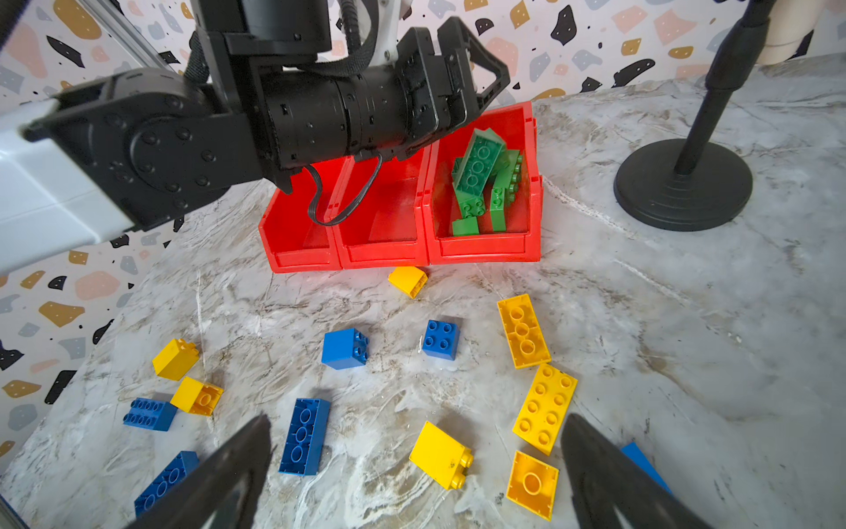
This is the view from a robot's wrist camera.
Can the hand, opened 1 in, get around the yellow brick at 442,456? -> No.
How do the blue cube at 345,344 and the yellow brick at 442,456 compare, which is closer to the camera? -> The yellow brick.
The short blue brick at 306,432 is how far from the camera? -> 11.9 in.
